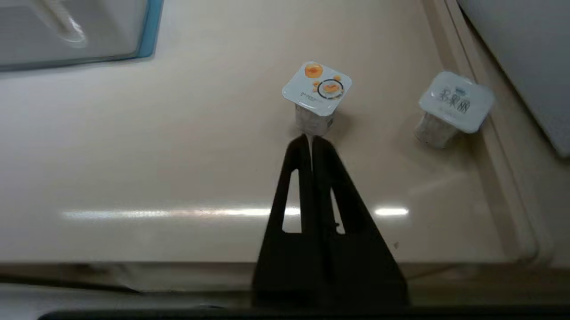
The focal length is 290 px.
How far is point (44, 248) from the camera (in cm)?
31.2
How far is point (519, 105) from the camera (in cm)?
36.1
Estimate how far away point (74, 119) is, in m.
0.394
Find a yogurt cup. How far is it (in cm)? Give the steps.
Pixel: (317, 87)
Edges: (297, 126), (327, 67)
Span in the image = √((327 - 297)² + (126 - 67)²) = 66 px
Actual span ≈ 7.6 cm
Depth = focal length · actual span / span in the image = 290 · 7.6 / 66 = 33.4 cm
